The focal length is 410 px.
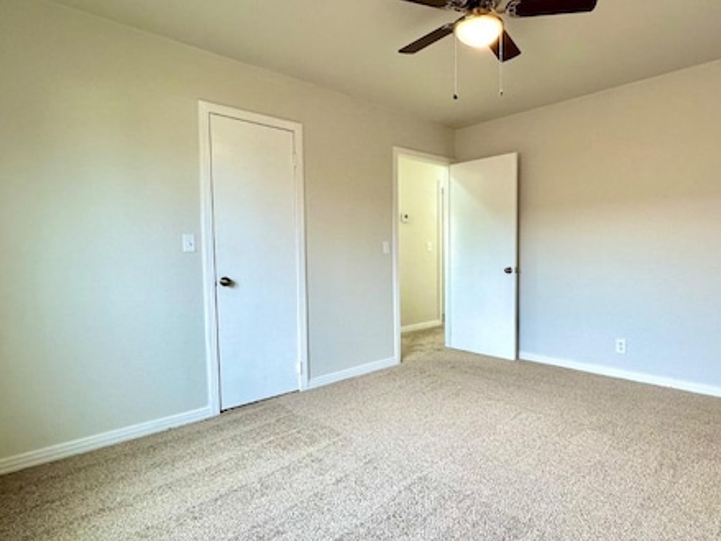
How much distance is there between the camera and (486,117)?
4.15 metres

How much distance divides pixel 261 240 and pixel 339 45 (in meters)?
1.45

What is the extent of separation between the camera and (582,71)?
9.55 ft

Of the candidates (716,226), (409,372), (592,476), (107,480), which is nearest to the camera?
(592,476)

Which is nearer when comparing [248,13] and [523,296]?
[248,13]

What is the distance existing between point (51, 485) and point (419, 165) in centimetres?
499

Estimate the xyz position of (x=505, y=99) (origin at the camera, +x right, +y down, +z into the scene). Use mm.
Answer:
(1329, -1536, 3585)

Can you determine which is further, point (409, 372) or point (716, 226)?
point (409, 372)

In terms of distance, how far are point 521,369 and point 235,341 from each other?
8.07ft

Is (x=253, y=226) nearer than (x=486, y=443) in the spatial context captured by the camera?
No

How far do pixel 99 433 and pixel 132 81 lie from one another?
2090 millimetres

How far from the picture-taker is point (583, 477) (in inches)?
73.7

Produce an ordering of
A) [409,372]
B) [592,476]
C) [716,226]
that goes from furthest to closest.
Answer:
1. [409,372]
2. [716,226]
3. [592,476]

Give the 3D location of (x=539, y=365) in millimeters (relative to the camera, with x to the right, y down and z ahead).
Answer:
(1737, 911, 3726)

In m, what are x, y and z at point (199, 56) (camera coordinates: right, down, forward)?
(-1.02, -1.41, 2.96)

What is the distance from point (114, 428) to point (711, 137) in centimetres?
445

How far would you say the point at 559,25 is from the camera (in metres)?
2.29

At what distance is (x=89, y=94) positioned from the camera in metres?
2.62

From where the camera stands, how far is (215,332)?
10.0 feet

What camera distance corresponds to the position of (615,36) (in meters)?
2.39

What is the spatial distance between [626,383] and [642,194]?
1562mm

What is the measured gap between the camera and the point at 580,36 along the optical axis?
2.41 m

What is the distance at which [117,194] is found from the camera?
270cm
